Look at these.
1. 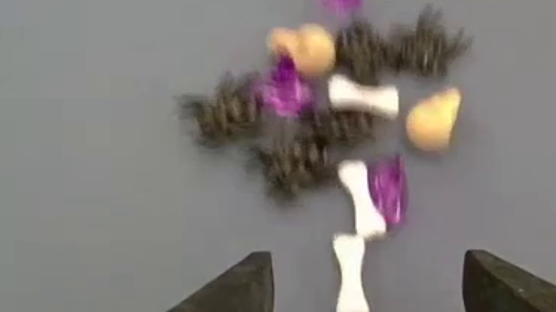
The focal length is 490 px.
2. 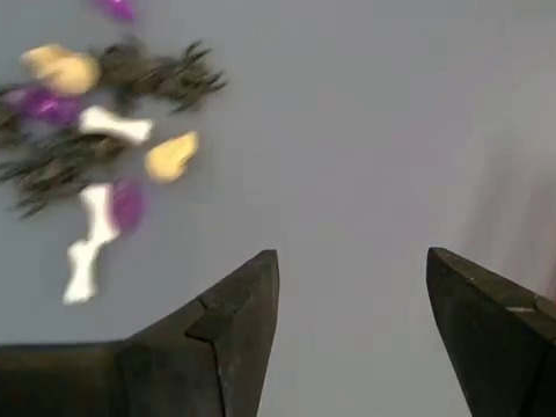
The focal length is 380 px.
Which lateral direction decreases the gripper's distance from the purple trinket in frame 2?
left
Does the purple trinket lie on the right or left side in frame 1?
right
